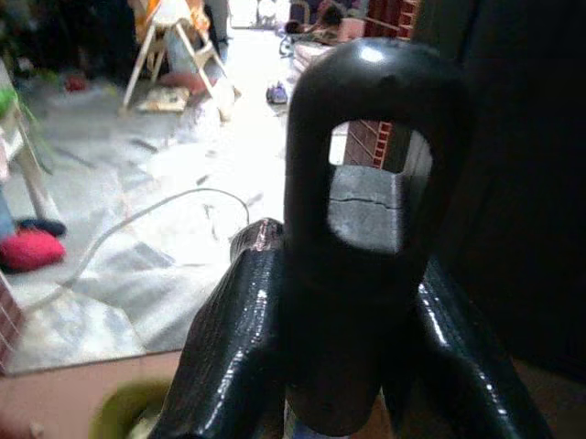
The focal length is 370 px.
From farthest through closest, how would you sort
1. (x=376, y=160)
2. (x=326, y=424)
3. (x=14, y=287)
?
(x=14, y=287) → (x=376, y=160) → (x=326, y=424)

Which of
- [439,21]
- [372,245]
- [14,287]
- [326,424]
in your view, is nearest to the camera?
[372,245]

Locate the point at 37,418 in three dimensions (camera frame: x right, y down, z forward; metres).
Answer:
(-0.552, 0.445, 0.817)

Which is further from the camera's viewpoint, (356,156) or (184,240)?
(184,240)

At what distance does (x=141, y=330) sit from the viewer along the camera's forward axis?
39.42 inches

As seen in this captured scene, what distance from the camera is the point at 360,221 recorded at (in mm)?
62

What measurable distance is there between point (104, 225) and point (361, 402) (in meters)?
1.45

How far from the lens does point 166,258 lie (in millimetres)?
1231

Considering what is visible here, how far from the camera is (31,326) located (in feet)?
3.27

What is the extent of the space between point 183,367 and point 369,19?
2.777 ft

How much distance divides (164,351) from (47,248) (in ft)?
1.78

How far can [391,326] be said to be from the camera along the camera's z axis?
0.06 m

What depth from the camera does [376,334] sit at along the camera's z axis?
6.3cm

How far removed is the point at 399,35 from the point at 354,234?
714 millimetres

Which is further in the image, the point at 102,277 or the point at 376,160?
the point at 102,277

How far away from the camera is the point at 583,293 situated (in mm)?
806

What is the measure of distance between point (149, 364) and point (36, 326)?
344 millimetres

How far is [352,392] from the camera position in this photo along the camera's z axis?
0.07m

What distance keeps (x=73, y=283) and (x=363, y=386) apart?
1.26 m

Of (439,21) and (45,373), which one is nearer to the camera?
(439,21)

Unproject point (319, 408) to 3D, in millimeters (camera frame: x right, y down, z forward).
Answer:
(6, 41, 78)

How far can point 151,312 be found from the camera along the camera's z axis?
1.05 metres

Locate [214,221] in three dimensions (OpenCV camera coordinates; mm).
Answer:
(-288, 26, 1406)
